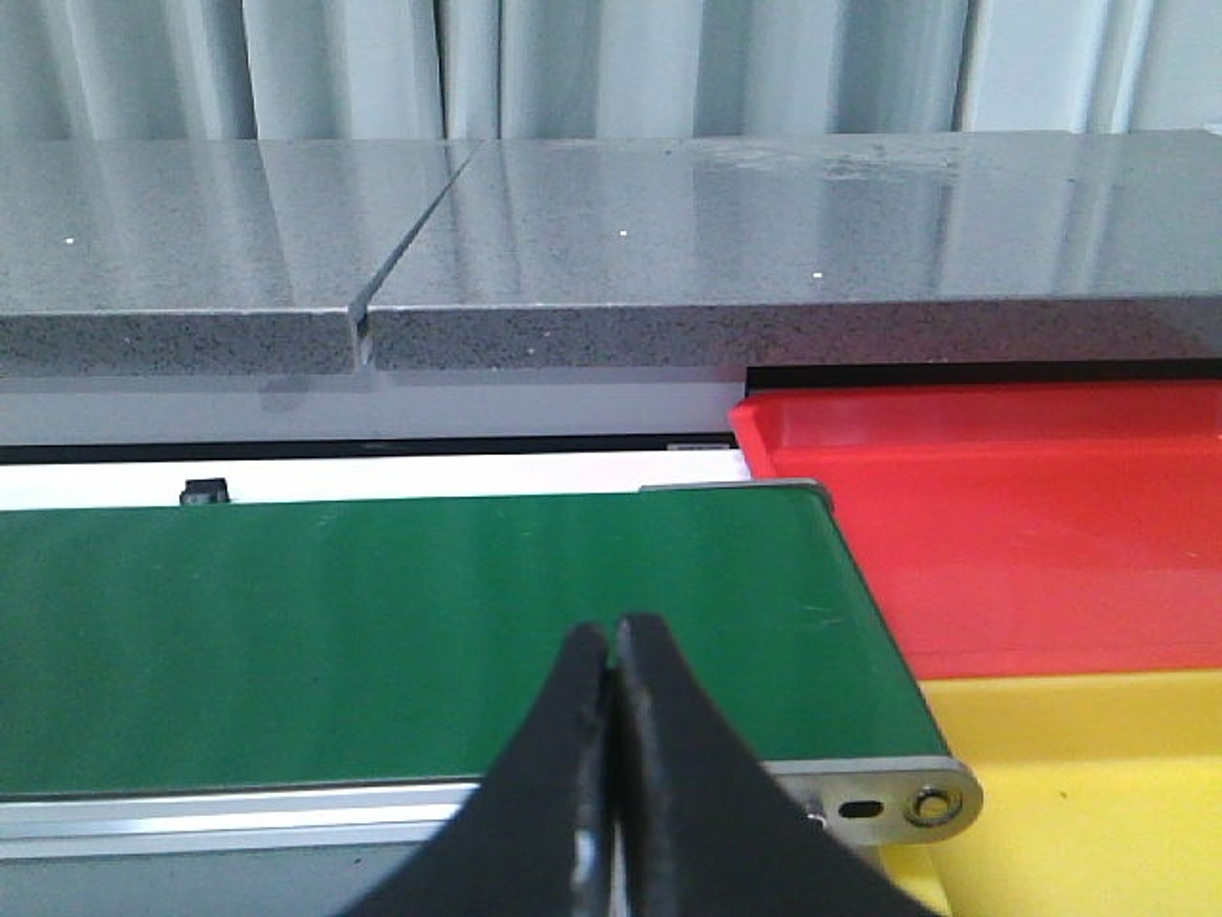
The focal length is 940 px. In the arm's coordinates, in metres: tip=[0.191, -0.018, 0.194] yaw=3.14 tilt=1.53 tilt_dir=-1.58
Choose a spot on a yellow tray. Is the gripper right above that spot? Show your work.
Yellow tray: at (1096, 768)
Spot straight below the gripper: below the picture
Gap right in the picture ≈ 0.171 m
Gap up in the picture ≈ 0.170 m
Picture right, in the arm's axes = (cos(yaw), sin(yaw)) = (cos(3.14), sin(3.14)) = (-1.000, 0.002)
Picture up, in the arm's axes = (-sin(yaw), cos(yaw)) = (-0.002, -1.000)
Move = gap right × picture right + gap up × picture up = 0.171 × (-1.000, 0.002) + 0.170 × (-0.002, -1.000) = (-0.171, -0.170) m
New position = tip + move = (0.191, -0.018) + (-0.171, -0.170) = (0.020, -0.188) m
Distance to move = √((-0.171)² + (-0.170)²) = 0.241 m
Lined up (within 0.02 m)? 0.241 ≥ 0.02, so no
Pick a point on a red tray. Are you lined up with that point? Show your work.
Red tray: at (1033, 526)
Spot straight below the gripper: below the picture
Gap right in the picture ≈ 0.215 m
Gap up in the picture ≈ 0.334 m
Picture right, in the arm's axes = (cos(yaw), sin(yaw)) = (cos(3.14), sin(3.14)) = (-1.000, 0.002)
Picture up, in the arm's axes = (-sin(yaw), cos(yaw)) = (-0.002, -1.000)
Move = gap right × picture right + gap up × picture up = 0.215 × (-1.000, 0.002) + 0.334 × (-0.002, -1.000) = (-0.216, -0.334) m
New position = tip + move = (0.191, -0.018) + (-0.216, -0.334) = (-0.025, -0.352) m
Distance to move = √((-0.216)² + (-0.334)²) = 0.398 m
Lined up (within 0.02 m)? 0.398 ≥ 0.02, so no
